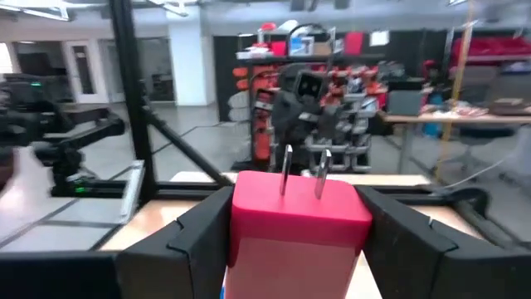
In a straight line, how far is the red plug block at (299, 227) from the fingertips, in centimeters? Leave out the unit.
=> 2.7
